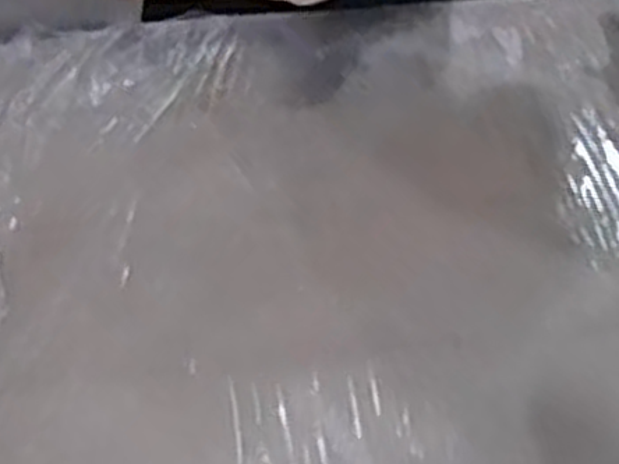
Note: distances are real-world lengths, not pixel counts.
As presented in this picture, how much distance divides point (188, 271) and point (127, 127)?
0.185 meters

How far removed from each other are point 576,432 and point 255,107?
0.414m

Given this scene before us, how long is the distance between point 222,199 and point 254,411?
218 mm

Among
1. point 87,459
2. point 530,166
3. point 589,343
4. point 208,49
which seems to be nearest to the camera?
point 87,459

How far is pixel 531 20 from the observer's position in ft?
3.737

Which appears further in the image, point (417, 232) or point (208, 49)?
point (208, 49)

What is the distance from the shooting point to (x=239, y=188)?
0.949m

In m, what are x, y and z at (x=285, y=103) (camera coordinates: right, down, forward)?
(-0.023, -0.123, 1.025)

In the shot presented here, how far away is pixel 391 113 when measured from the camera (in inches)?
40.38

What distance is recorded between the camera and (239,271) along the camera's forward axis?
883 millimetres

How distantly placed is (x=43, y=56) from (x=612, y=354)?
596 millimetres

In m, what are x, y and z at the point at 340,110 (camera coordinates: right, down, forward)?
(0.030, -0.116, 1.026)

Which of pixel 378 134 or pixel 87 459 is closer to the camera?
pixel 87 459

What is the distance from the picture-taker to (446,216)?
3.107 ft

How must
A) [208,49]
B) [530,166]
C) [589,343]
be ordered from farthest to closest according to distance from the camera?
[208,49] > [530,166] > [589,343]

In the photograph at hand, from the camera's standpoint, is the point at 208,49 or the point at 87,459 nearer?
the point at 87,459

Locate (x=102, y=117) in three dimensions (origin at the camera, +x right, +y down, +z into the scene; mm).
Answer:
(-195, -107, 993)

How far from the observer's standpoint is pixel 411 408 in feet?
2.665

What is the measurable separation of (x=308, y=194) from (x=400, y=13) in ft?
0.931

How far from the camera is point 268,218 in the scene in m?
0.929

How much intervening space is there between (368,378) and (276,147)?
259 millimetres

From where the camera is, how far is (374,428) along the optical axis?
79.6 cm

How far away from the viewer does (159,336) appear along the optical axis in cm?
83.9
